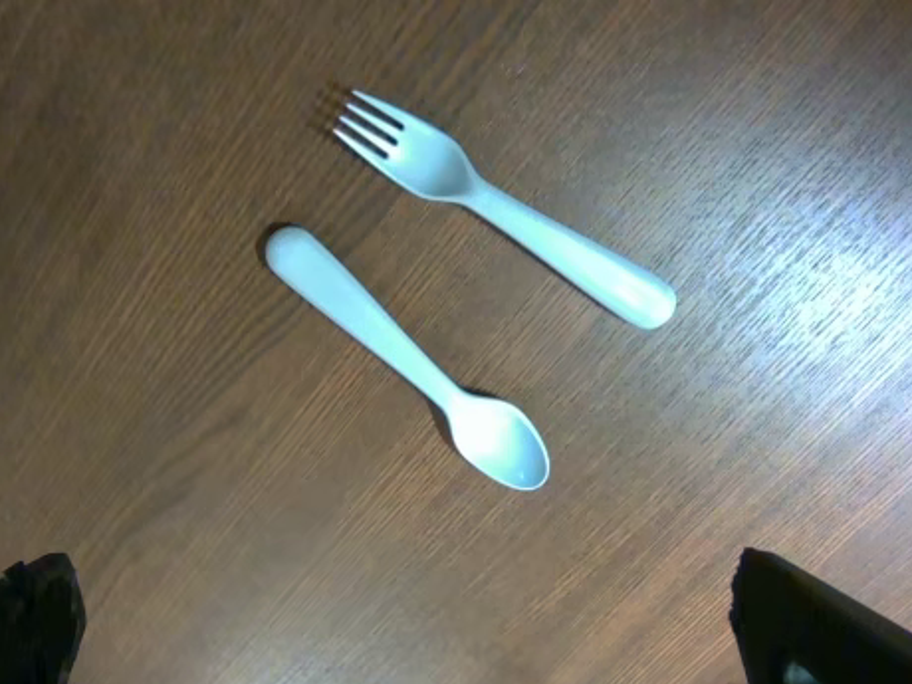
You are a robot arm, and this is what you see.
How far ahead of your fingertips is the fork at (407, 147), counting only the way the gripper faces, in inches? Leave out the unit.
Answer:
7.5
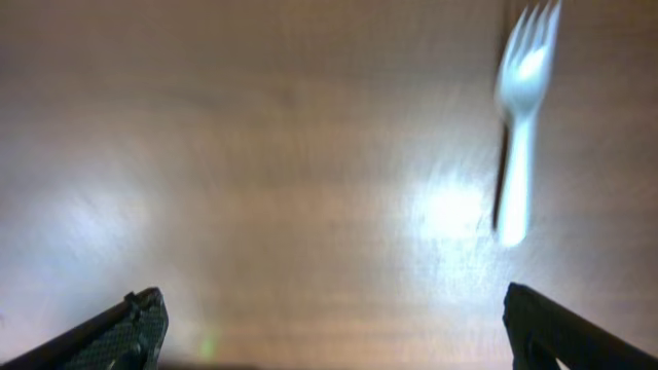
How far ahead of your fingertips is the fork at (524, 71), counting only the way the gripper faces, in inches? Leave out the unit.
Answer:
5.0
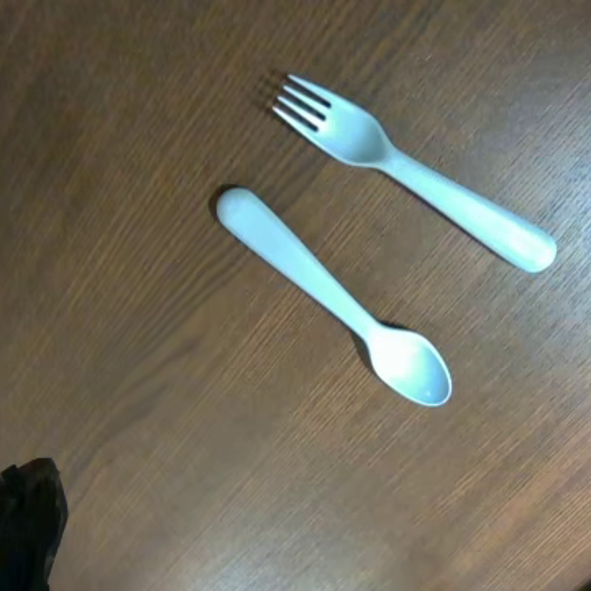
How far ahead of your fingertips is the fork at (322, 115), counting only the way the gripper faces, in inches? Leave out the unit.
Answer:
7.5
